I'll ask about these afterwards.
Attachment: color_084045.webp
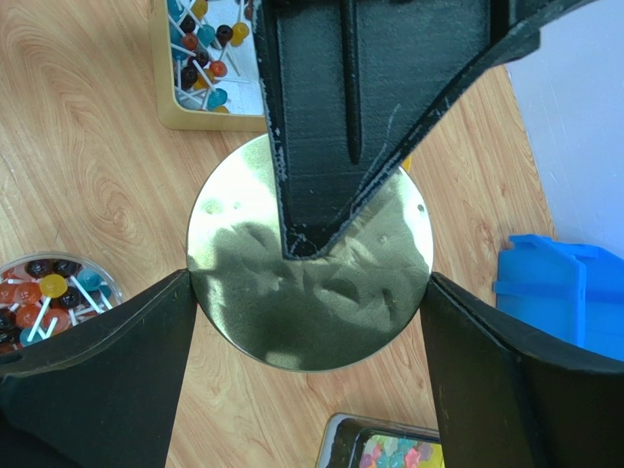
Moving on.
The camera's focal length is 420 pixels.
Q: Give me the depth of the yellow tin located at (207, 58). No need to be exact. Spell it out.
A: three hundred forty-two millimetres
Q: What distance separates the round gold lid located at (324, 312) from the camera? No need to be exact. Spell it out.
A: one hundred thirty-eight millimetres
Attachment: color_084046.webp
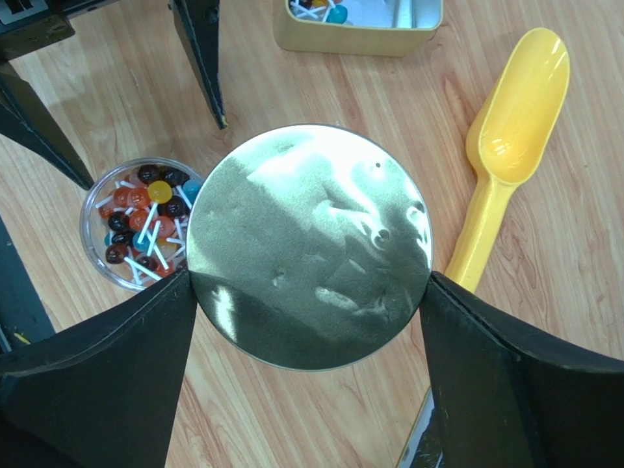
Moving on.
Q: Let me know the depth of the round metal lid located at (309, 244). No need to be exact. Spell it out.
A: one hundred thirty-three millimetres
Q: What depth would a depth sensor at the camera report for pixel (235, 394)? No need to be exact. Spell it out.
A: three hundred twenty-five millimetres
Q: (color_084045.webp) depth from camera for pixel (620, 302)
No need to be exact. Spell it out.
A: five hundred thirty-six millimetres
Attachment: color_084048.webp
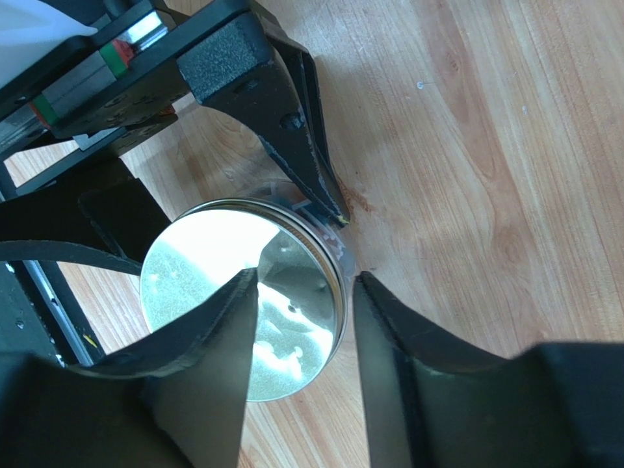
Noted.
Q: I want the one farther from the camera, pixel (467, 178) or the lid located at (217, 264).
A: pixel (467, 178)
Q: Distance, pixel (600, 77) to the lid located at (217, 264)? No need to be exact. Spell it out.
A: one hundred sixty-nine millimetres
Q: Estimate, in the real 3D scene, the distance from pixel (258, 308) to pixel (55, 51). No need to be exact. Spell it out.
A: ninety-nine millimetres
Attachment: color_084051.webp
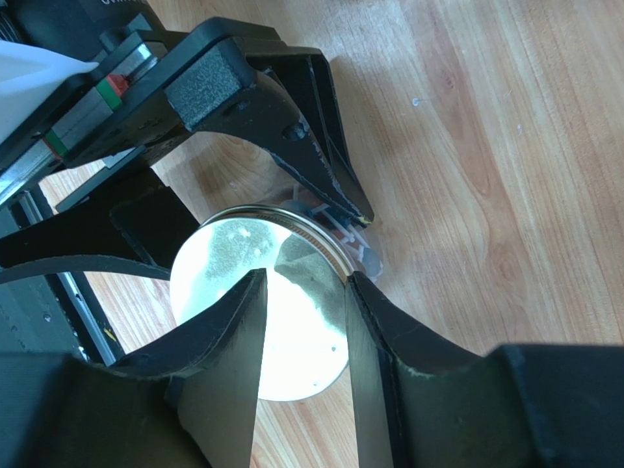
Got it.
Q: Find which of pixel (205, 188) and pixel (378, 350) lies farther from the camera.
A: pixel (205, 188)
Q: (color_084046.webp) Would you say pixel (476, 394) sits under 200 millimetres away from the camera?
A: yes
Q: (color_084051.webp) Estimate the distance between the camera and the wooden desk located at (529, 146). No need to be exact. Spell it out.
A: one hundred seventy-eight millimetres
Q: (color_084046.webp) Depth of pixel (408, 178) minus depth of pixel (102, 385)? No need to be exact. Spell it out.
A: forty-eight millimetres
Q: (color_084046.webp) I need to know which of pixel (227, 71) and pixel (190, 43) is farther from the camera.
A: pixel (227, 71)
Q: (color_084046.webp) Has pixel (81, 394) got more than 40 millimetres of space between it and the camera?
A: yes
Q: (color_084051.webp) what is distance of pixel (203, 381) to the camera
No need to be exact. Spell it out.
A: sixty-four millimetres
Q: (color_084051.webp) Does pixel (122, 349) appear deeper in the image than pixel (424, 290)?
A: yes
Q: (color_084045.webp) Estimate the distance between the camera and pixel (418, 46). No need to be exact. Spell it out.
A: one hundred eight millimetres
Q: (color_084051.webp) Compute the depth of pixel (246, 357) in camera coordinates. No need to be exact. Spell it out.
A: one hundred six millimetres
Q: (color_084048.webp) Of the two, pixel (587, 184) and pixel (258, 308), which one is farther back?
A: pixel (587, 184)
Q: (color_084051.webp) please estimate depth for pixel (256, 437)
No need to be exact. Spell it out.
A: two hundred eighty-two millimetres
